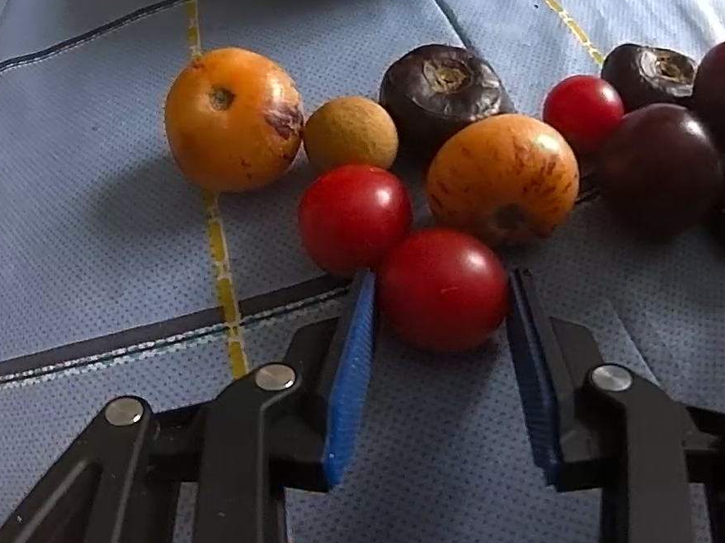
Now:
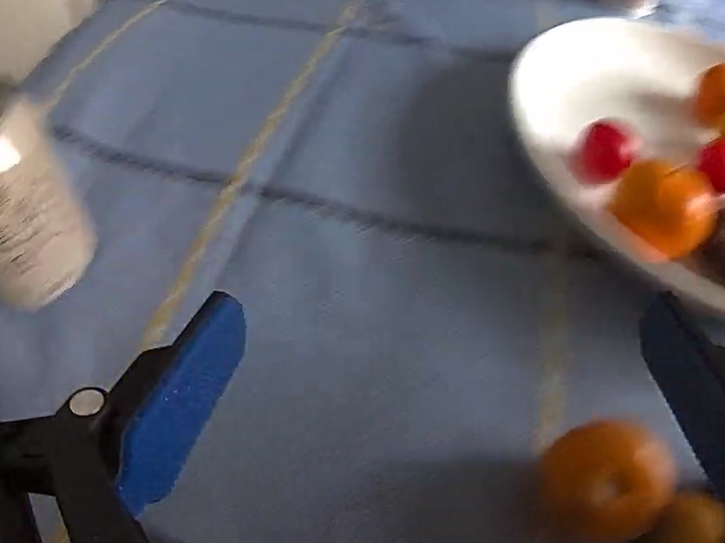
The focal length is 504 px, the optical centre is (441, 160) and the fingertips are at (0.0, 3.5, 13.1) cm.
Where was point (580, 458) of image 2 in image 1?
[178, 92]
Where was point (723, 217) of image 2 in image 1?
out of view
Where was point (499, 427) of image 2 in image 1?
[160, 129]
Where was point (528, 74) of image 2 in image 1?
out of view
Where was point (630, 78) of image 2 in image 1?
out of view
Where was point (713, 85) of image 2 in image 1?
out of view
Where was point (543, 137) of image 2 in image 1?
out of view
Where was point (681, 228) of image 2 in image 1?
out of view
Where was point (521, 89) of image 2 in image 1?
out of view
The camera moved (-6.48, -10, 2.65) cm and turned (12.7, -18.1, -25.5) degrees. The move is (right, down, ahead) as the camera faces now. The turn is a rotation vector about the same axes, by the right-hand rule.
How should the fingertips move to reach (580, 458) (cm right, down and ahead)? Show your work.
Match in image 1: (178, 92)
Lens distortion: too large to triangulate
Depth ≈ 12.7 cm
Right of the camera ≈ 4.2 cm
Down from the camera ≈ 8.9 cm
From the fingertips = (right, down, depth) - fingertips = (4.2, 8.9, 12.7) - (0.0, 3.5, 13.1) = (4.2, 5.4, -0.4) cm
Between the fingers? no
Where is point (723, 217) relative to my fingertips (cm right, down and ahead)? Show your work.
Match in image 1: out of view, so can't triangulate
Depth ≈ 21.5 cm
Right of the camera ≈ 13.7 cm
Down from the camera ≈ 2.7 cm
From the fingertips = (right, down, depth) - fingertips = (13.7, 2.7, 21.5) - (0.0, 3.5, 13.1) = (13.7, -0.8, 8.4) cm
Between the fingers? no
